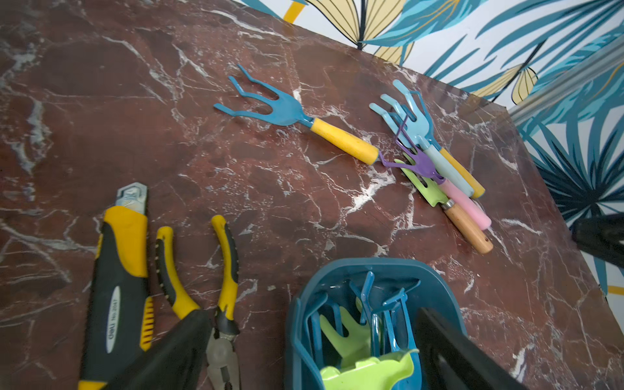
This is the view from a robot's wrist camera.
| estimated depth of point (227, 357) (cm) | 17.0 |
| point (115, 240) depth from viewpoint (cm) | 16.5 |
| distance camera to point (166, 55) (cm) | 26.2 |
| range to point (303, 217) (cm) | 25.2 |
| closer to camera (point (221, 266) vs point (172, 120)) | point (221, 266) |
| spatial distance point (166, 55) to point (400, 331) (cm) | 38.7 |
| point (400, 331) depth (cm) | 21.3 |
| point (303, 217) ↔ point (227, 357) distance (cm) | 13.7 |
